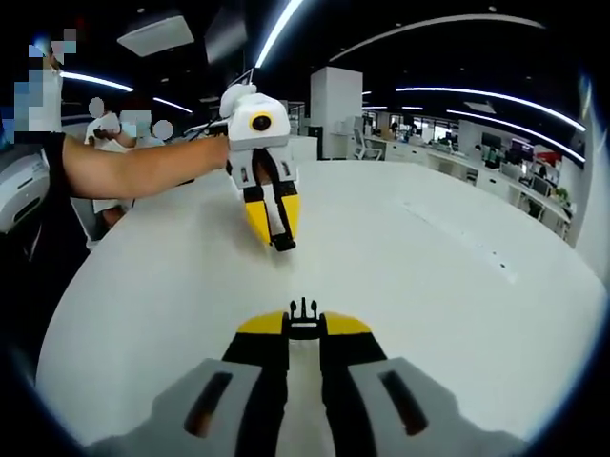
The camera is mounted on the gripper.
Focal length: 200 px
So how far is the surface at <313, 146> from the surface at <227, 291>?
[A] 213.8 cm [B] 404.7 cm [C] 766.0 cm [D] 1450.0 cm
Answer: A
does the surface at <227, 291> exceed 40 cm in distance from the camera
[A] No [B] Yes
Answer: A
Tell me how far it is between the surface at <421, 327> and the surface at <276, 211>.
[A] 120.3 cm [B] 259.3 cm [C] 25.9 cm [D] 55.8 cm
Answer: C
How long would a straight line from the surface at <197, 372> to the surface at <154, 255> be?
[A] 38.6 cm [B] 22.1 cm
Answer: B
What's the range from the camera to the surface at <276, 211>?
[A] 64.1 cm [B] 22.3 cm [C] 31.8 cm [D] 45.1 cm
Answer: C
